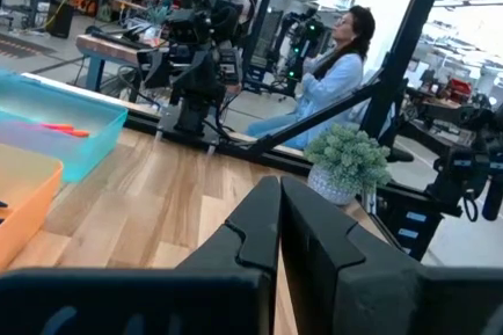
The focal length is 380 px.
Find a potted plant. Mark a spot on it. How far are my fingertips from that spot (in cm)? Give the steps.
Where the fingertips would meet: pixel (285, 195), depth: about 11.0 cm
Potted plant: pixel (347, 155), depth: about 65.4 cm
Ahead = object depth - fingertip depth = 65.4 - 11.0 = 54.4 cm
Right of the fingertips: about 15.8 cm
Down from the fingertips: about 2.6 cm
Straight-line distance = sqrt(ahead^2 + right^2 + down^2) = sqrt(54.4^2 + 15.8^2 + 2.6^2) = 56.7 cm
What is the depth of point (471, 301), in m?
0.036
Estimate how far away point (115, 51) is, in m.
1.731
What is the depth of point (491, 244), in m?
3.387
